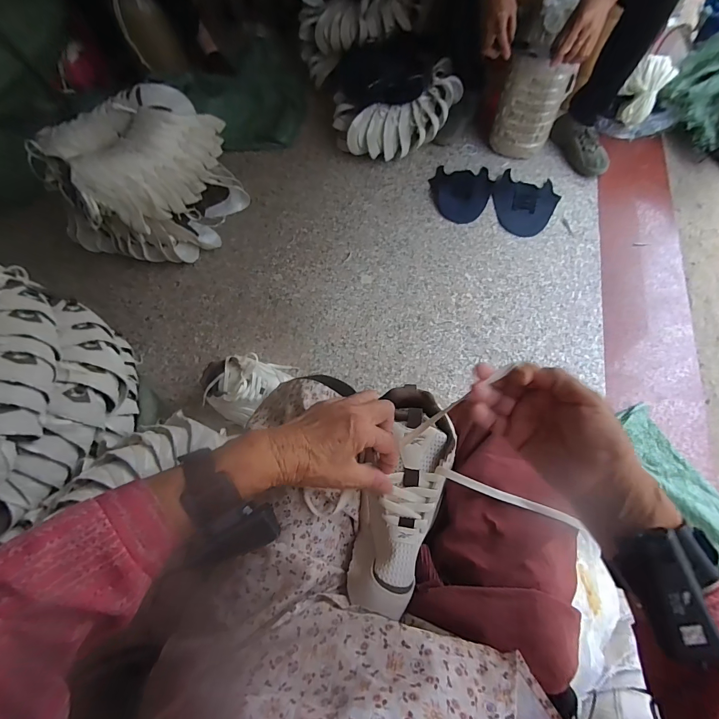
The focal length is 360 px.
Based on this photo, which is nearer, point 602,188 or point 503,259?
point 503,259

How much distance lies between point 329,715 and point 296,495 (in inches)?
7.13

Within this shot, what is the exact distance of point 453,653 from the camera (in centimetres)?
25.1

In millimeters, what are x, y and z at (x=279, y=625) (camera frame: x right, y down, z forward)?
(-67, 221, 301)

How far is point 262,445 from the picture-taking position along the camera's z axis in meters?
0.298

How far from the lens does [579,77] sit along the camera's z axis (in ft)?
3.727

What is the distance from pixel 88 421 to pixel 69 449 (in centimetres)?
5.6

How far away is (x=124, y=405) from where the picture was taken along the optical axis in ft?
2.612

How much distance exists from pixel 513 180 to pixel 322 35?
93.2cm

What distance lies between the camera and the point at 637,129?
1.292m

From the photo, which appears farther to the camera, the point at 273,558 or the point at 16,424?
the point at 16,424

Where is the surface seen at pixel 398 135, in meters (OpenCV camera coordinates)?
(0.132, -0.750, 1.212)

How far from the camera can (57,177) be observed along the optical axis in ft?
3.273

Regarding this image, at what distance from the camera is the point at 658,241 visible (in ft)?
3.630

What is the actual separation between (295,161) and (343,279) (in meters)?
0.563

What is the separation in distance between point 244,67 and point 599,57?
1328 millimetres

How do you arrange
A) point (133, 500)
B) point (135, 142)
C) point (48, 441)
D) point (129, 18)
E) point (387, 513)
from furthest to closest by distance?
point (129, 18), point (135, 142), point (48, 441), point (387, 513), point (133, 500)

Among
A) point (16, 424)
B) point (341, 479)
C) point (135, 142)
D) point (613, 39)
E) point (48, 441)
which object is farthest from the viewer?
point (613, 39)

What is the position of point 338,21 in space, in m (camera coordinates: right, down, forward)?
(-0.079, -1.262, 1.353)

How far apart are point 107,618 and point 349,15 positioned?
181.7 cm

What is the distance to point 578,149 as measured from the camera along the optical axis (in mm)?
1208

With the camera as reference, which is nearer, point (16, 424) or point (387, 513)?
point (387, 513)

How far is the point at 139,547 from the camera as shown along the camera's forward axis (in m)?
0.250
